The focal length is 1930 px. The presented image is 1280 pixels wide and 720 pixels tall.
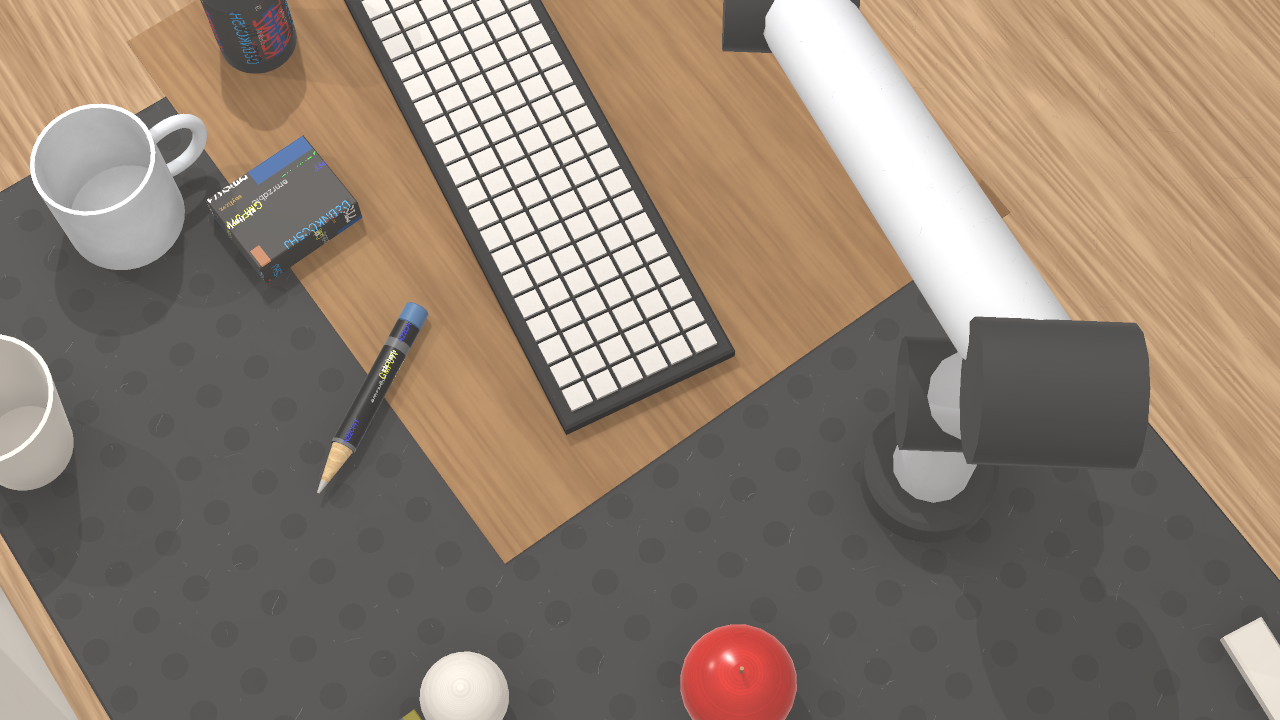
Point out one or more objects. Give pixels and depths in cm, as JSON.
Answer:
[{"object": "ball", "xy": [464, 689], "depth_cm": 120.3}, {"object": "mug", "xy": [105, 173], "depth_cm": 139.0}]

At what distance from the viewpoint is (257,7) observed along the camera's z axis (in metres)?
1.346

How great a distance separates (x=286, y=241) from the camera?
4.409 ft

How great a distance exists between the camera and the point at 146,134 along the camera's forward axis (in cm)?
130.5

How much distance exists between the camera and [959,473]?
121.6 cm

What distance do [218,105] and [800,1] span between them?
0.537 meters

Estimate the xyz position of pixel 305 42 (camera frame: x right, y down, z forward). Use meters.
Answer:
(-0.248, -0.236, 1.432)

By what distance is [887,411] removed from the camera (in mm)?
1329

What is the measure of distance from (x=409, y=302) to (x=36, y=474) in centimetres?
27.4

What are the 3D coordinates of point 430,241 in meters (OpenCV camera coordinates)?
(-0.149, -0.084, 1.374)

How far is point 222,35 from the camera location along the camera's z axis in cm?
138.0

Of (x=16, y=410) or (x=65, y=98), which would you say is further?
(x=65, y=98)

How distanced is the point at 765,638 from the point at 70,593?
464mm

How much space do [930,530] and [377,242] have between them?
1.440 ft

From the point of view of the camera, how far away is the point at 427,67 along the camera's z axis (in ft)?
4.611

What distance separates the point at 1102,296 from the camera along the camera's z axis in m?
2.044

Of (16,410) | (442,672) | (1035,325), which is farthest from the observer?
(16,410)

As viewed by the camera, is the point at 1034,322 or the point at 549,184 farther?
the point at 549,184
